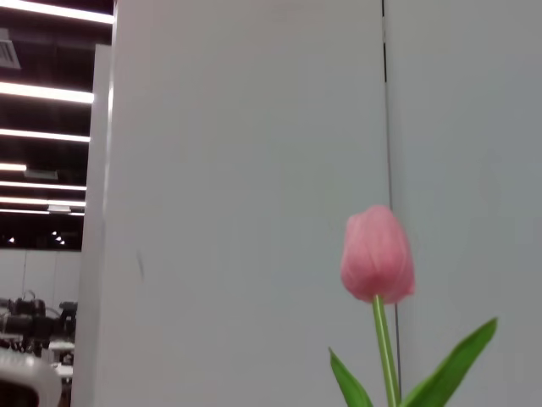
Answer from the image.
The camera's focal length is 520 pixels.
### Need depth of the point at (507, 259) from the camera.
Close to 29.2 inches.

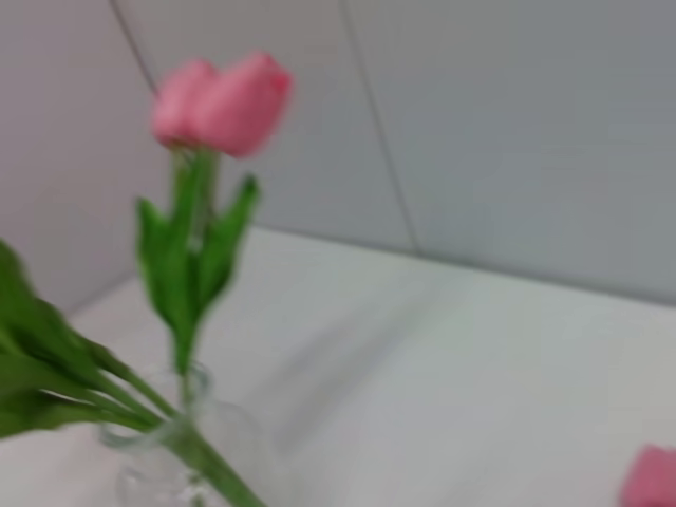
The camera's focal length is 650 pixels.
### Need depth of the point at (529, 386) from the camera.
Close to 18.1 inches.

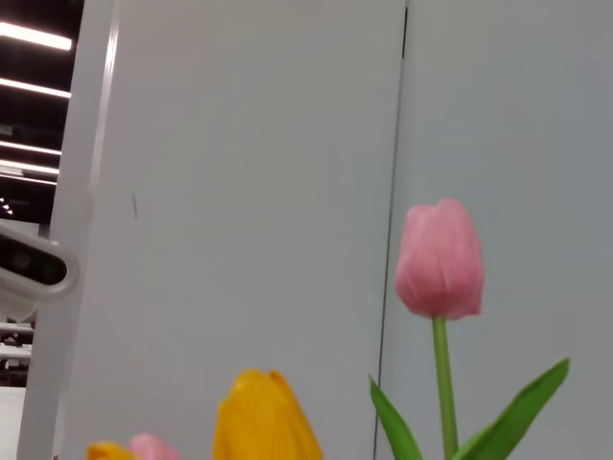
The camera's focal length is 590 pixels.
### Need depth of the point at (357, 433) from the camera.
Close to 30.7 inches.

